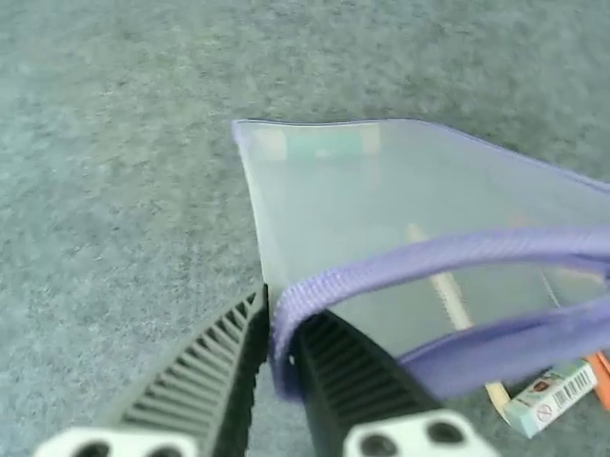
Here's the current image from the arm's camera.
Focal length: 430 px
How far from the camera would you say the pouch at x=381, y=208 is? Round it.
26 centimeters
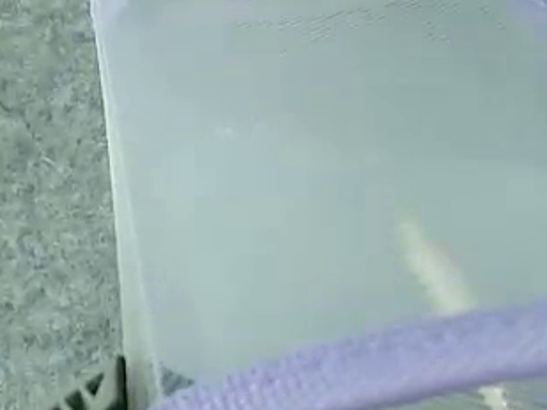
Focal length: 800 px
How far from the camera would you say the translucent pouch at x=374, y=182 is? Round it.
28 centimeters
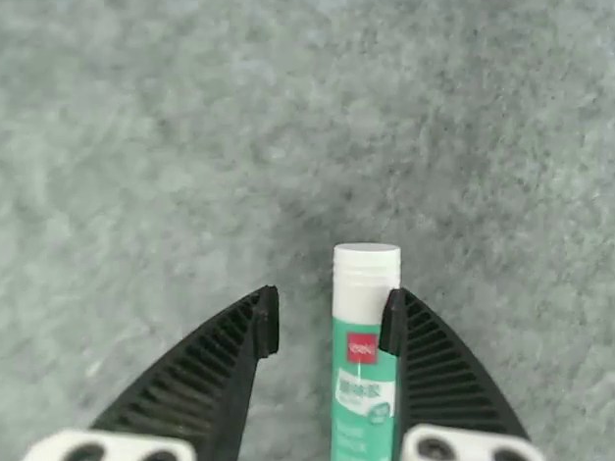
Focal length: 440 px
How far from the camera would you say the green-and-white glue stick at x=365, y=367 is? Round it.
13 centimeters
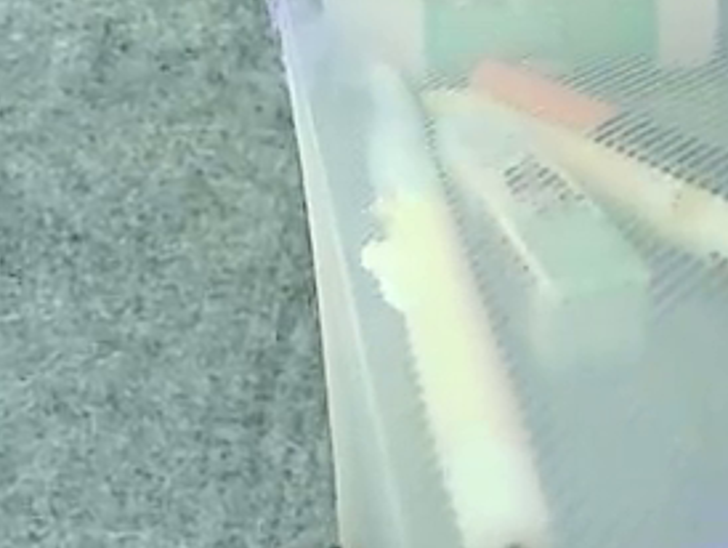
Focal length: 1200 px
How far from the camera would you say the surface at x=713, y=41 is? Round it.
24 centimeters
